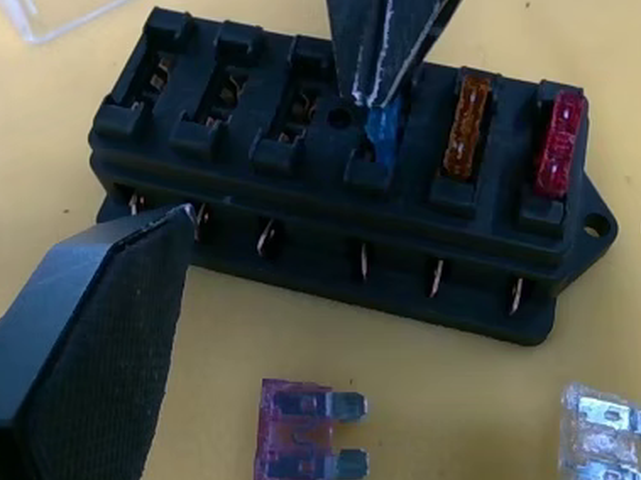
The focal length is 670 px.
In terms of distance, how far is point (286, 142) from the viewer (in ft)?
0.424

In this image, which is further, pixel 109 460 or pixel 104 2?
pixel 104 2

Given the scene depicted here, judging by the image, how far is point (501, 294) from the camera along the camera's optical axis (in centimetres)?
13.3

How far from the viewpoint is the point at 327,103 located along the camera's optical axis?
0.132 metres

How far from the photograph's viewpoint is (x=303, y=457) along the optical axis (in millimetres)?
120

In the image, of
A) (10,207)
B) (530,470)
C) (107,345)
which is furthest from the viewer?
(10,207)

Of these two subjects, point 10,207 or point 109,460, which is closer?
point 109,460

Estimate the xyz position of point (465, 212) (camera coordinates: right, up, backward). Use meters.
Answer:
(0.026, 0.005, -0.119)

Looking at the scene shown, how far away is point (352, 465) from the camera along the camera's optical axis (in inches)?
4.72

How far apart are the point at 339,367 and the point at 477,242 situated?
0.038 metres

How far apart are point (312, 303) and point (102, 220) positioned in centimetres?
4.7

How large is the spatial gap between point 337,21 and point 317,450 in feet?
0.242

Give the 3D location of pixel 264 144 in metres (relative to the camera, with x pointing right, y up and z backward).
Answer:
(-0.010, 0.018, -0.125)

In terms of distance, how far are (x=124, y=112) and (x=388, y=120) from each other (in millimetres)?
52

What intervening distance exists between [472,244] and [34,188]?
0.346 ft

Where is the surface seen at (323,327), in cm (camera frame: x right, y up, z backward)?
(0.1, -1.8, -14.0)

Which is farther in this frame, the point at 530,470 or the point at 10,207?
the point at 10,207

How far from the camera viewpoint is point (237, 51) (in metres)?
0.138

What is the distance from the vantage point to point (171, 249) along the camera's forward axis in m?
0.097

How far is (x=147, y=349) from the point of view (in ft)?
0.288

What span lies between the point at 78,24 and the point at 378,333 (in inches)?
4.82

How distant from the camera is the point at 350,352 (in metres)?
0.137

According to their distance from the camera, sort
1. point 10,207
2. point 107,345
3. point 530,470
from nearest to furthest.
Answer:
1. point 107,345
2. point 530,470
3. point 10,207
